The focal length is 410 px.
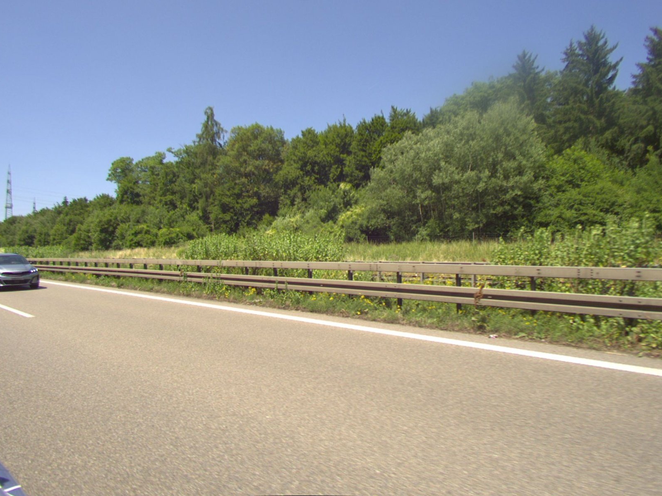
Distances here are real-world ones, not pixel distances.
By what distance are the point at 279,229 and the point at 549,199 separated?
38.0 meters

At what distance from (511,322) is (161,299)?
10.0 metres

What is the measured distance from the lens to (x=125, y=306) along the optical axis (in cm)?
1123

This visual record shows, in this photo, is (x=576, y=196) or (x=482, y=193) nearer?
(x=576, y=196)

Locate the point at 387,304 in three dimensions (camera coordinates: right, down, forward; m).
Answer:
(1.22, 1.21, 9.11)

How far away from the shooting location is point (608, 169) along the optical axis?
3818 centimetres

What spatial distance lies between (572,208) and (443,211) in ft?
33.1

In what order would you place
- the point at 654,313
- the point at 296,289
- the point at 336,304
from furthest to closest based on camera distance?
the point at 296,289 > the point at 336,304 > the point at 654,313

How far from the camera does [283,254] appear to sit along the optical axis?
11352 mm

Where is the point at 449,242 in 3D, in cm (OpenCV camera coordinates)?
(1098, -52, 3910)

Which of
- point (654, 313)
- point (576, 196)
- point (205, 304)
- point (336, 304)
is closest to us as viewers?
point (654, 313)

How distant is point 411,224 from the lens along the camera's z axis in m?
40.2

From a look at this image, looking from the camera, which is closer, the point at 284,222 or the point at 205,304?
the point at 205,304

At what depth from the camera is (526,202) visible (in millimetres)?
35351

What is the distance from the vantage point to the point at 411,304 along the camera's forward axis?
857 centimetres

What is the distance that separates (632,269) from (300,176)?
2794 inches

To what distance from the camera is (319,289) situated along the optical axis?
1000cm

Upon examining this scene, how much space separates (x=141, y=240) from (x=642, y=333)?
8070 centimetres

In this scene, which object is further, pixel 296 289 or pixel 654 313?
pixel 296 289

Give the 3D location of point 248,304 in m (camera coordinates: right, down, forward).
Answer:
(-2.21, 1.48, 10.95)

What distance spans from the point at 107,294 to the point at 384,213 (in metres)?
31.7

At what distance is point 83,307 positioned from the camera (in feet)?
35.9

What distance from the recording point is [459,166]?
37.5m
